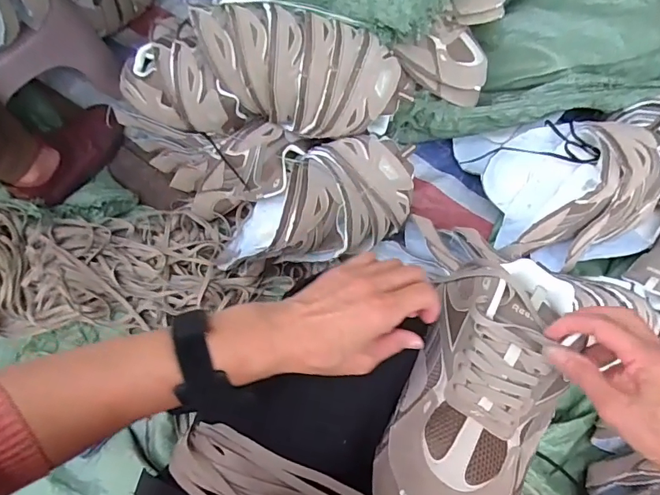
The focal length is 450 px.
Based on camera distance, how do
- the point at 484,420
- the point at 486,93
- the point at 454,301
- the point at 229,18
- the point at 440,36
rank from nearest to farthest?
the point at 484,420
the point at 454,301
the point at 229,18
the point at 440,36
the point at 486,93

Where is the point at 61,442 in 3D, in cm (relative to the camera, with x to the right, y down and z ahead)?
(-16.2, 11.8, 27.2)

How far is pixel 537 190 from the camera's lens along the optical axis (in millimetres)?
742

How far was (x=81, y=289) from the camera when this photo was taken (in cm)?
75.4

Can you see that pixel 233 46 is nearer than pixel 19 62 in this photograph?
Yes

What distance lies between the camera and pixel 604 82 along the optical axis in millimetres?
714

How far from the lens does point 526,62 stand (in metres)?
0.728

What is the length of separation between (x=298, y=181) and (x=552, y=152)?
0.412 meters

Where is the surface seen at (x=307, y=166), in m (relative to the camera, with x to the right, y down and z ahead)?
(-0.033, -0.120, 0.679)

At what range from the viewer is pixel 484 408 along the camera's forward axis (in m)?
0.365

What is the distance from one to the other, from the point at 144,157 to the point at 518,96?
0.679 m

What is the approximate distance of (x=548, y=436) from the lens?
0.699 metres

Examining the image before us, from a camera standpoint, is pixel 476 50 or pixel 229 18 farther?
pixel 476 50

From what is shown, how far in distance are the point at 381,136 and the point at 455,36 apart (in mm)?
182

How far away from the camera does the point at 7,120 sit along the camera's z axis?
0.695m

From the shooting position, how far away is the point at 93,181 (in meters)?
0.836

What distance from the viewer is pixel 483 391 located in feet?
1.212

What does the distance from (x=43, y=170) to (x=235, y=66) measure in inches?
15.50

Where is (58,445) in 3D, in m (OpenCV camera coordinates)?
(-0.164, 0.119, 0.272)

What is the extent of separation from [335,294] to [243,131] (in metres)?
0.447

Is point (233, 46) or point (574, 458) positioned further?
point (574, 458)

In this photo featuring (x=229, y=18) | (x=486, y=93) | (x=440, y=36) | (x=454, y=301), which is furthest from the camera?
(x=486, y=93)

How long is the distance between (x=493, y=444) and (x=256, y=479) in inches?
7.72
